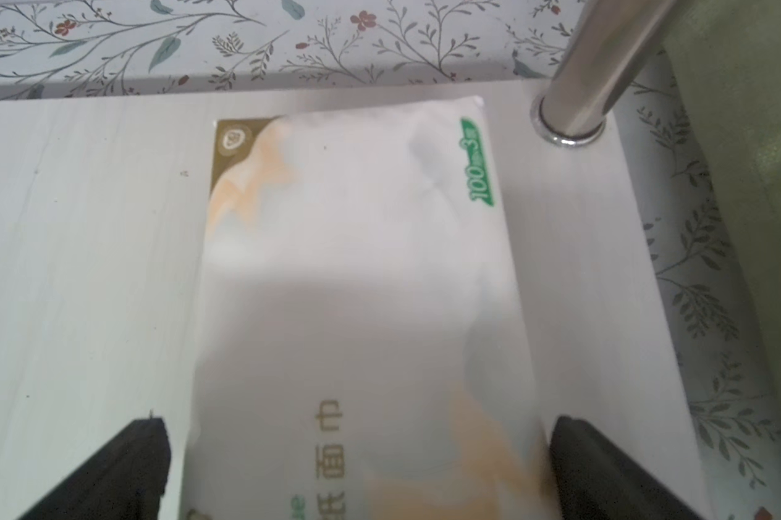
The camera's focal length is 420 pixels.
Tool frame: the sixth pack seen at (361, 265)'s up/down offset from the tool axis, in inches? 1.1 up
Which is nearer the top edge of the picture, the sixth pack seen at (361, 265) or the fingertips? the sixth pack seen at (361, 265)
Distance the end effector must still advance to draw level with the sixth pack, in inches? 1.0
